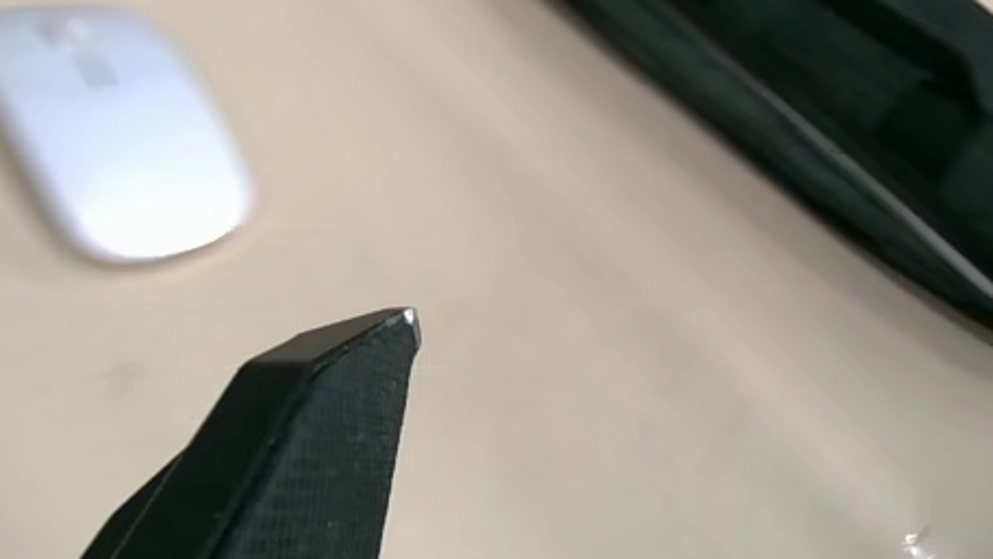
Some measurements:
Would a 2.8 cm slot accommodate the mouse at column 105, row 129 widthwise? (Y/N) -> N.
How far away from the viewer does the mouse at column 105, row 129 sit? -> The mouse at column 105, row 129 sits about 268 mm away.
